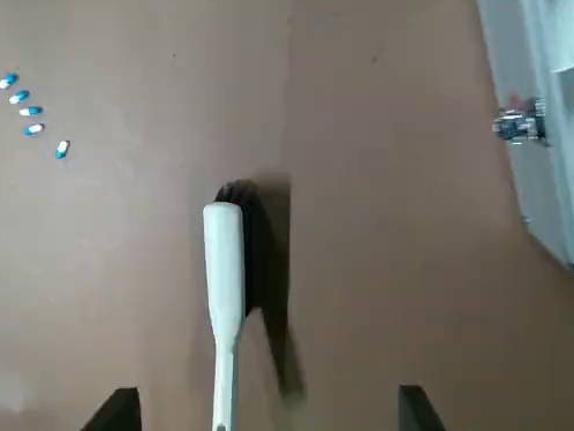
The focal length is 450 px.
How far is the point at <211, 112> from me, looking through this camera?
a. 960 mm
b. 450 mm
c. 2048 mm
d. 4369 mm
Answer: b
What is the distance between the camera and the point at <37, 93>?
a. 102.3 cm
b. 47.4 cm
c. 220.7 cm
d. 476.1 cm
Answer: b
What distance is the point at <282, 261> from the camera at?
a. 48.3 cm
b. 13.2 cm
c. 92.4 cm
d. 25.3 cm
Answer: a
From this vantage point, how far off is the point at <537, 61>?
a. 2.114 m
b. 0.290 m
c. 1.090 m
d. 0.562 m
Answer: b
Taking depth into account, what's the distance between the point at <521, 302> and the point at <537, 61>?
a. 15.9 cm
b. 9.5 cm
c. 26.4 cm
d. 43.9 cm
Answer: c
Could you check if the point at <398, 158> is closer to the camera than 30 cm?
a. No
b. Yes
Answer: a
